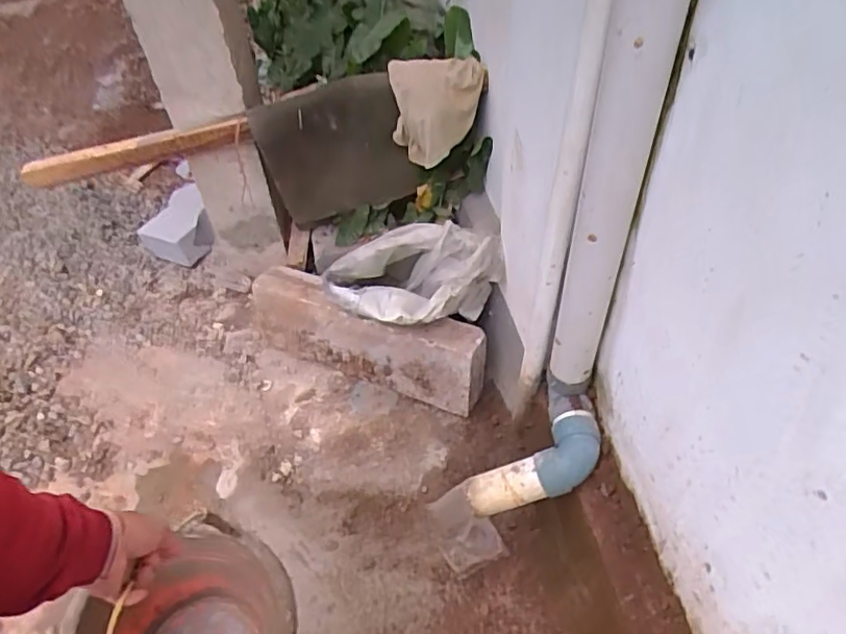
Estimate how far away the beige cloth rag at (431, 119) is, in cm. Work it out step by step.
Opposite edges: (433, 59), (432, 168)
Real size ≈ 26.2 cm
Size in pixels = √((433 - 432)² + (168 - 59)²) = 109 px
Focal length ≈ 620 px
Distance from the camera = focal length · real size / size in pixels = 620 · 26.2 / 109 = 149.0 cm
